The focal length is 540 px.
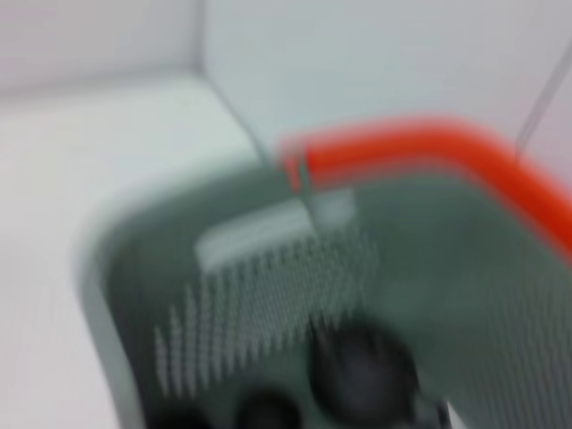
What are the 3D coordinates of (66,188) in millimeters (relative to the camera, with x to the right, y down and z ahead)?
(-192, -25, 466)

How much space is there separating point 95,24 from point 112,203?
0.215 m

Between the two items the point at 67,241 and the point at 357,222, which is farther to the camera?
the point at 67,241

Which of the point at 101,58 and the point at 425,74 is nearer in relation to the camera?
the point at 425,74

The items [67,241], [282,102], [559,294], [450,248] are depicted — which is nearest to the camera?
[559,294]

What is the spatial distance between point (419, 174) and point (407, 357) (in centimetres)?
13.4

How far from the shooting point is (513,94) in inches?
12.61

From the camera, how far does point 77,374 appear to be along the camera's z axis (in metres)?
0.365

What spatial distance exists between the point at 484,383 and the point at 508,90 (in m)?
0.196

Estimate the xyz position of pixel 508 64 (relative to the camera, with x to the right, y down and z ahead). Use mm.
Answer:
(125, -89, 317)

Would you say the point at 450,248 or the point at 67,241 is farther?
the point at 67,241

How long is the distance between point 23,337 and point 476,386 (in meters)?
0.315

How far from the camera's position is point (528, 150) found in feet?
1.053

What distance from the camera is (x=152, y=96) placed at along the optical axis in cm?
56.9

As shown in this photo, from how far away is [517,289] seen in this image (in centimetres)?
33.0

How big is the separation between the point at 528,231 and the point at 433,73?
0.122 meters

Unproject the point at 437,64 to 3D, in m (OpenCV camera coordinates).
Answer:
(0.096, -0.101, 0.358)

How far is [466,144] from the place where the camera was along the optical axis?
1.099 feet

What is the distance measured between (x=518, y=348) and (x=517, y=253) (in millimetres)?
65

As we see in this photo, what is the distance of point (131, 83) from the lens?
0.578m

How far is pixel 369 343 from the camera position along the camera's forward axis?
37.8cm

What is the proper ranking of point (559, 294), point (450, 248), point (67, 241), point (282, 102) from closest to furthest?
point (559, 294), point (450, 248), point (67, 241), point (282, 102)

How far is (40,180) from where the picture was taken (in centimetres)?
46.6
